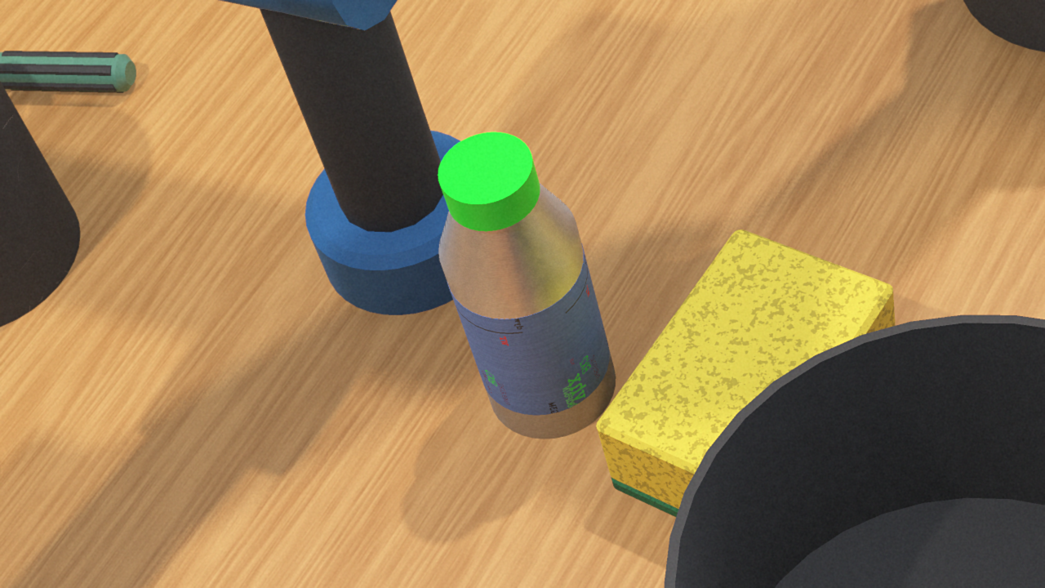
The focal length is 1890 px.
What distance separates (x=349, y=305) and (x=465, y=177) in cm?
14.7

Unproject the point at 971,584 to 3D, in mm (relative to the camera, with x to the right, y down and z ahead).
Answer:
(141, 91, 594)

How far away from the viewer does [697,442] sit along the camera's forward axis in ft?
1.985

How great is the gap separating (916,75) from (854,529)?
208mm

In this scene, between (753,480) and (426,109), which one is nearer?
(753,480)

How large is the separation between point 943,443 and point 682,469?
8.2 centimetres

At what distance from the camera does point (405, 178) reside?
0.674 m

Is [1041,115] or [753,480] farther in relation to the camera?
[1041,115]

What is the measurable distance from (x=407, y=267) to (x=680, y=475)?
0.139m

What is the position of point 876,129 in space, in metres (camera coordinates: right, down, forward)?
(0.136, -0.063, 0.724)

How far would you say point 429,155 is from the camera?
26.81 inches

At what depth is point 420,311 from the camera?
0.705 m

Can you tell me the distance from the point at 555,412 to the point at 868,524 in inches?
4.45

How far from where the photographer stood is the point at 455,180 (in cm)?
58.7

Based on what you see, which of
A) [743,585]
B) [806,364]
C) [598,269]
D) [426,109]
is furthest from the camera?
[426,109]

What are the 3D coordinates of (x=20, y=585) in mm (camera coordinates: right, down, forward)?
(-177, 103, 668)

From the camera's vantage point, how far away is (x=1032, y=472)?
595 mm

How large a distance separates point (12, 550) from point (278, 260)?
0.150 metres

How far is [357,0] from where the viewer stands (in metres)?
0.595

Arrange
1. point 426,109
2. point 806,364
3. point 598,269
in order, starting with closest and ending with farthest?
point 806,364, point 598,269, point 426,109

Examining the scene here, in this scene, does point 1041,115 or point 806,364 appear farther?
point 1041,115

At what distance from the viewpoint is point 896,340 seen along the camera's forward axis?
0.549 m

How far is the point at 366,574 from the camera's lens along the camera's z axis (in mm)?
644
